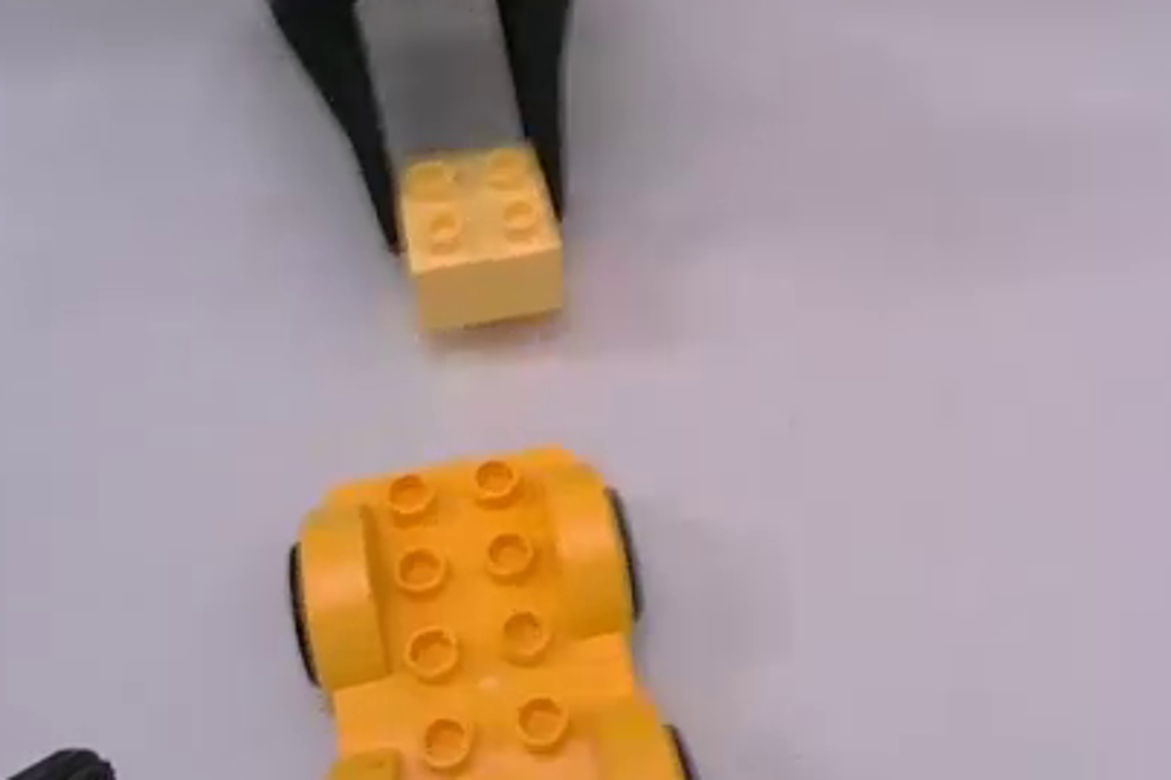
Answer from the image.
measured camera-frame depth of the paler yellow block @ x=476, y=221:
247mm
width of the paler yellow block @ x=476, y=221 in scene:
33mm
